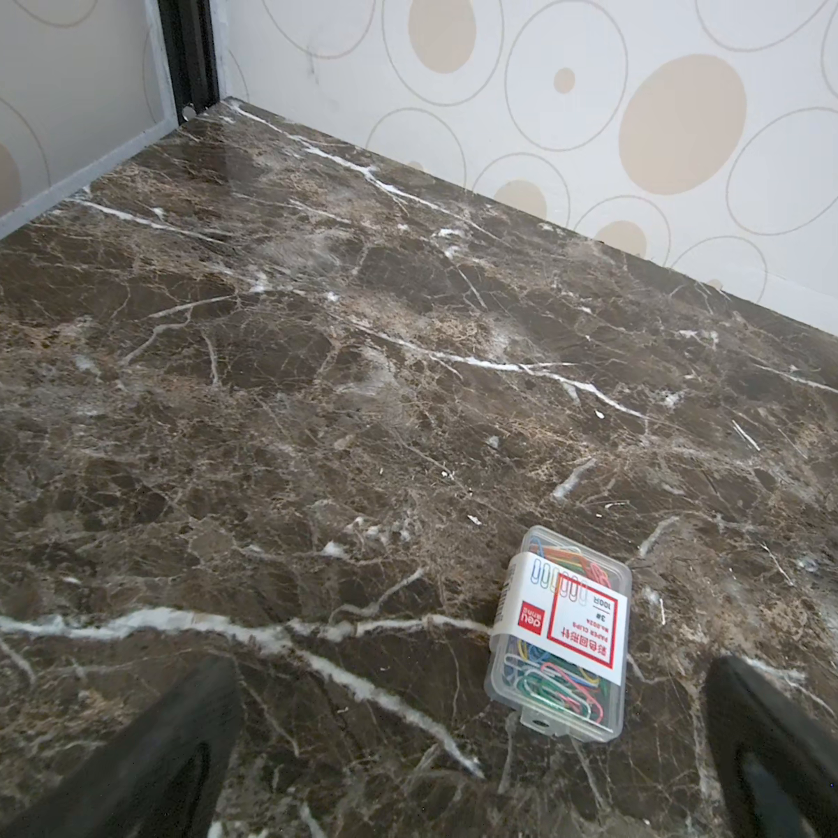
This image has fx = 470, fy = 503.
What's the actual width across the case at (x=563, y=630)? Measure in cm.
5.7
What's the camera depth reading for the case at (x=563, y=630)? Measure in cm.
18.9
